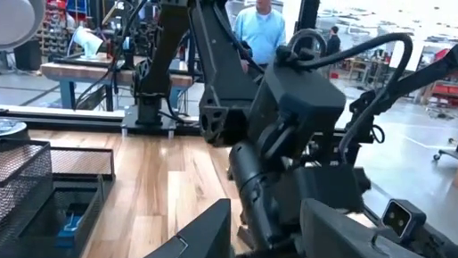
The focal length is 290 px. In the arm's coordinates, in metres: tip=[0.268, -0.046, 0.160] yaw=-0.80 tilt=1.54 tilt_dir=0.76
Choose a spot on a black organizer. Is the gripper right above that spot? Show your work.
Black organizer: at (20, 205)
Where the gripper would land: below the image
Error right in the image ~ -0.240 m
Error up in the image ~ 0.176 m
Image right, in the arm's axes = (cos(yaw), sin(yaw)) = (cos(-0.80), sin(-0.80)) = (0.697, -0.717)
Image up, in the arm's axes = (-sin(yaw), cos(yaw)) = (0.717, 0.697)
Move = error right * image right + error up * image up = -0.240 * (0.697, -0.717) + 0.176 * (0.717, 0.697) = (-0.041, 0.295) m
New position = tip + move = (0.268, -0.046) + (-0.041, 0.295) = (0.227, 0.249) m
Distance to move = sqrt((-0.041)**2 + 0.295**2) = 0.298 m
Lined up (within 0.02 m)? 0.298 >= 0.02, so no
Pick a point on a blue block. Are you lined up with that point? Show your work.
Blue block: at (70, 223)
Where the gripper would land: below the image
Error right in the image ~ -0.211 m
Error up in the image ~ 0.212 m
Image right, in the arm's axes = (cos(yaw), sin(yaw)) = (cos(-0.80), sin(-0.80)) = (0.697, -0.717)
Image up, in the arm's axes = (-sin(yaw), cos(yaw)) = (0.717, 0.697)
Move = error right * image right + error up * image up = -0.211 * (0.697, -0.717) + 0.212 * (0.717, 0.697) = (0.005, 0.299) m
New position = tip + move = (0.268, -0.046) + (0.005, 0.299) = (0.273, 0.253) m
Distance to move = sqrt(0.005**2 + 0.299**2) = 0.299 m
Lined up (within 0.02 m)? 0.299 >= 0.02, so no
